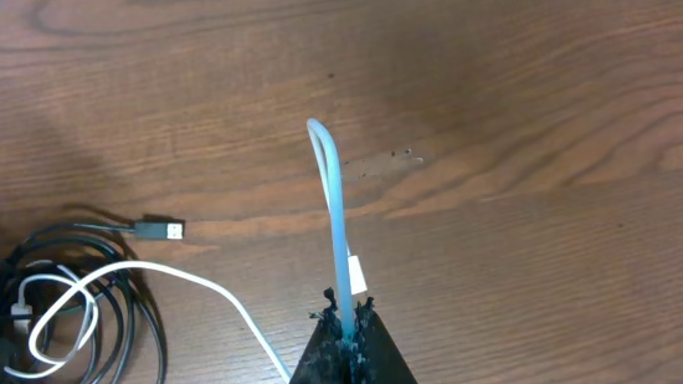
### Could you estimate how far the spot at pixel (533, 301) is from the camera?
It's 0.315 m away.

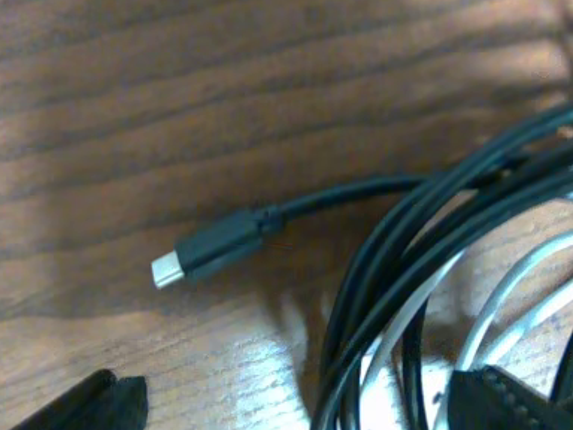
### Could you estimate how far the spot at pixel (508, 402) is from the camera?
It's 0.076 m away.

